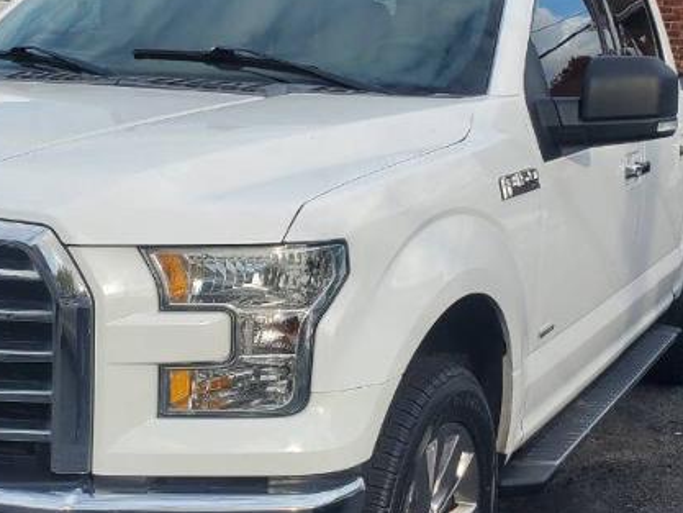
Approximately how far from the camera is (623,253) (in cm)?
453

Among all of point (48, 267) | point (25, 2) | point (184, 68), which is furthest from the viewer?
point (25, 2)

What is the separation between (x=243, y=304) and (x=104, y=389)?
30 centimetres

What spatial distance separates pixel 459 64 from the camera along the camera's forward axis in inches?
140

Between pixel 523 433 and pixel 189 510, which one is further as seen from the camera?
pixel 523 433

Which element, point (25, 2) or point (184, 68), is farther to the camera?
point (25, 2)

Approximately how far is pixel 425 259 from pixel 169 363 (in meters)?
0.66

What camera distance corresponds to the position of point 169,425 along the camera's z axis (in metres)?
2.39

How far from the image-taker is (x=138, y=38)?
3.79 m

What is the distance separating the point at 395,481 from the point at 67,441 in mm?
690

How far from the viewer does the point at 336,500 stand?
2455mm

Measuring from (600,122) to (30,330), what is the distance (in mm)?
1846

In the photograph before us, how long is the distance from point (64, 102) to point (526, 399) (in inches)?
58.4

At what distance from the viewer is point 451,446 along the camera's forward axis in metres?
3.04

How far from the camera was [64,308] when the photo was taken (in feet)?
7.66

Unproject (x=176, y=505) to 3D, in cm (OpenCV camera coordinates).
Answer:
(-31, 46, 237)

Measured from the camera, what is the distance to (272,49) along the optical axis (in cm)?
364

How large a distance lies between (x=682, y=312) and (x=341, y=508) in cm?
384

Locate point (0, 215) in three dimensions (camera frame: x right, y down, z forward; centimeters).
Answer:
(-64, -8, 237)

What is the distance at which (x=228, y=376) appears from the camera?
7.91 feet

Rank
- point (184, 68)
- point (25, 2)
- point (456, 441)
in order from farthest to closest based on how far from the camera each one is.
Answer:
point (25, 2) → point (184, 68) → point (456, 441)

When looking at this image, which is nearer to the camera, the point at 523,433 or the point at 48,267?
the point at 48,267

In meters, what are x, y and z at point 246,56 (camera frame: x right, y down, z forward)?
(-0.26, -0.55, 3.54)
